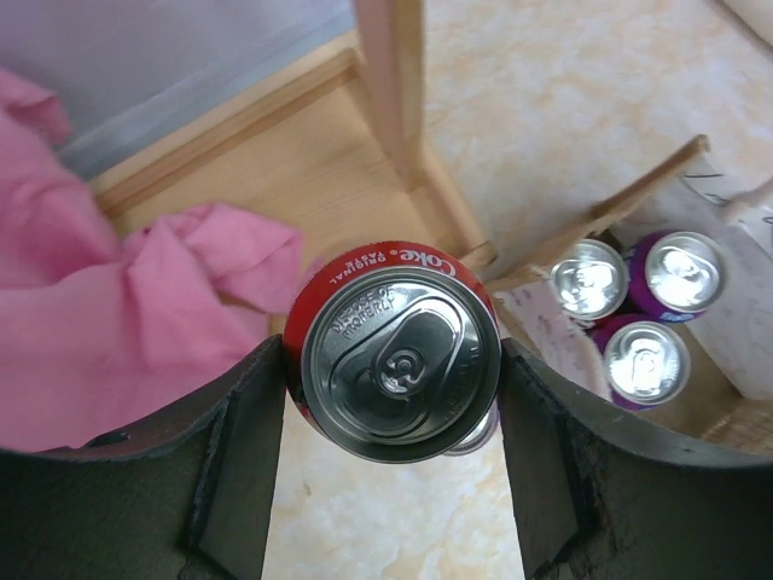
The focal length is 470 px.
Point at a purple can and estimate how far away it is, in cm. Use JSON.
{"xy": [678, 271], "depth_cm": 30.9}
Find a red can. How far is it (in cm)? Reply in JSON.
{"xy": [393, 351], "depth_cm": 12.3}
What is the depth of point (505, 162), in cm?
44.0
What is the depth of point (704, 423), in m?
0.401
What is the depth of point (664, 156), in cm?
43.1
